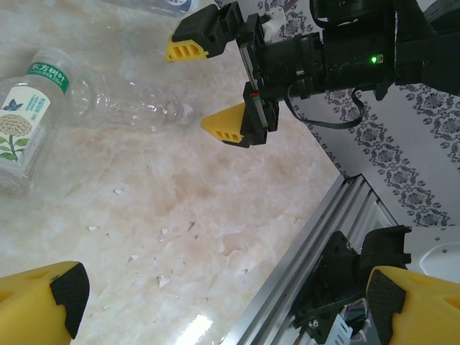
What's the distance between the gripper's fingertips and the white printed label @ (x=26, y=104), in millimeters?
262 millimeters away.
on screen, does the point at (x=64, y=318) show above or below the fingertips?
The point at (x=64, y=318) appears below the fingertips in the photo.
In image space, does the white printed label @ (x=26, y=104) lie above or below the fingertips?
The white printed label @ (x=26, y=104) appears above the fingertips in the shot.
